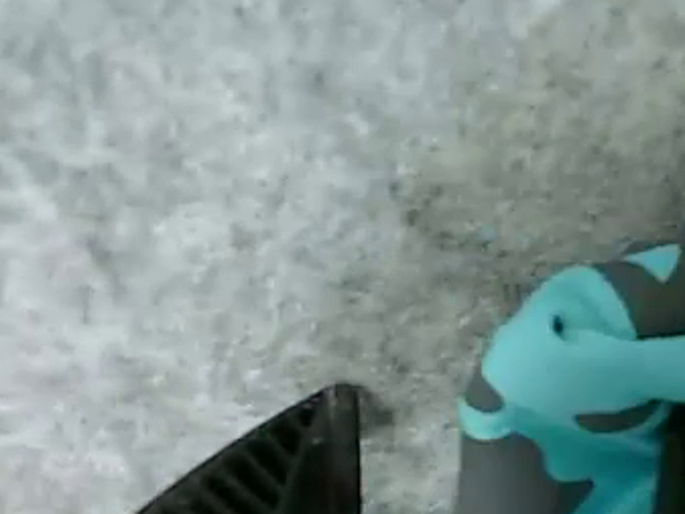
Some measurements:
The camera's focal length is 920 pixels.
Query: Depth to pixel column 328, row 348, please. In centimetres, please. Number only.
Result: 11.8
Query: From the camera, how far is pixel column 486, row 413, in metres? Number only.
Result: 0.115
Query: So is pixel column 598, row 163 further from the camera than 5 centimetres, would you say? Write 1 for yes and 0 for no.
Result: 1
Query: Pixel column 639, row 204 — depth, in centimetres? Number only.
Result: 10.8
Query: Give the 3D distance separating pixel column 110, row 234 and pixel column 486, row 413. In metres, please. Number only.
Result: 0.051
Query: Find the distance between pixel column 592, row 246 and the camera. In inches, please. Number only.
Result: 4.3
